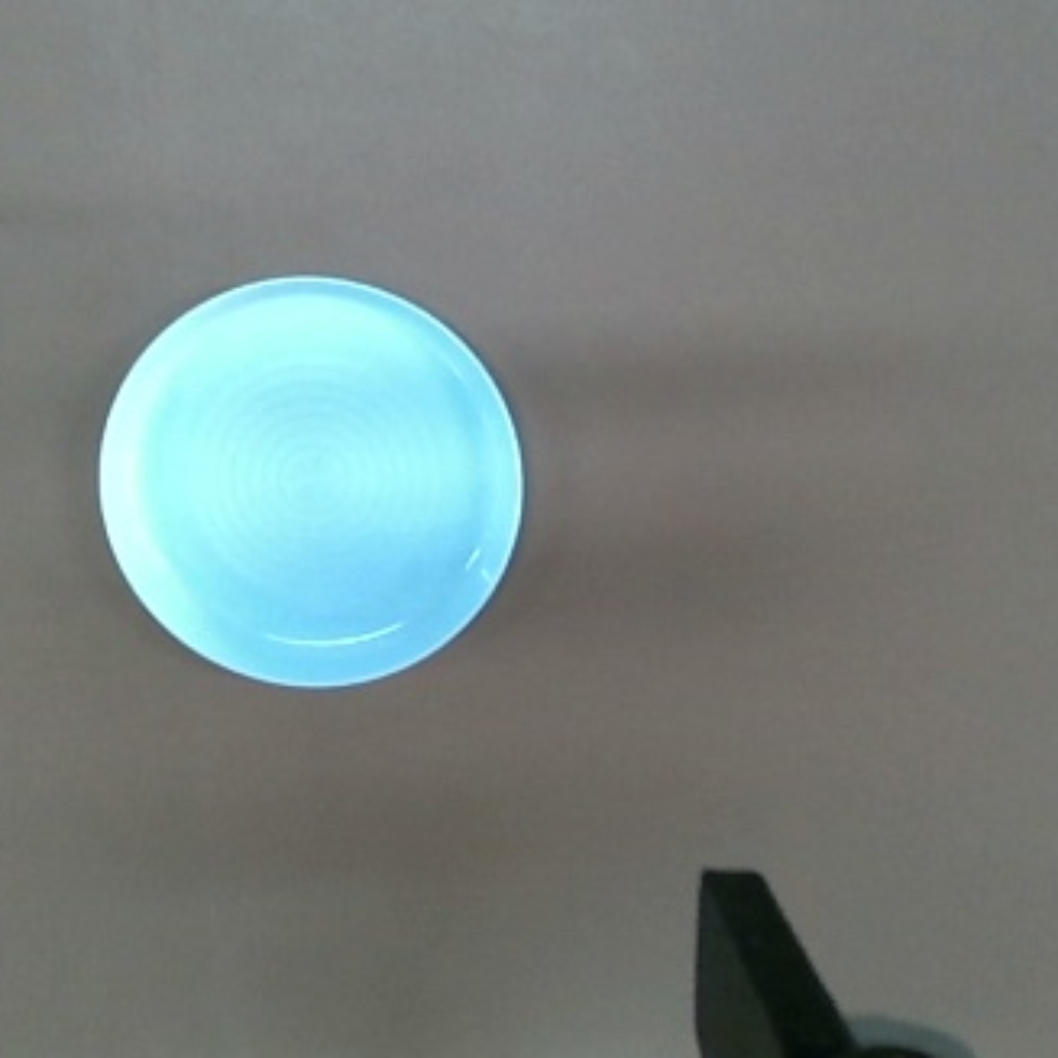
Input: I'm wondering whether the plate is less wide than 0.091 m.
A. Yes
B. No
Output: B
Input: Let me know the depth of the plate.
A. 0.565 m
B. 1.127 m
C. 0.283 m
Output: A
